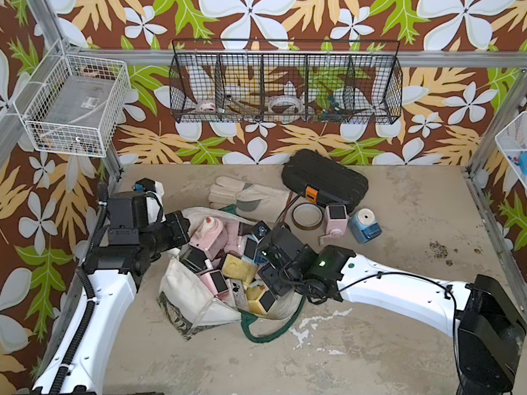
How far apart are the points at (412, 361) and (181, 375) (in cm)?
52.4
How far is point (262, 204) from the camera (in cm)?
113.6
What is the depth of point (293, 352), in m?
0.868
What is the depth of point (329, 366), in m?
0.851
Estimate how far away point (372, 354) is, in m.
0.867
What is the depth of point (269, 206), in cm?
113.6
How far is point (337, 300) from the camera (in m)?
0.596
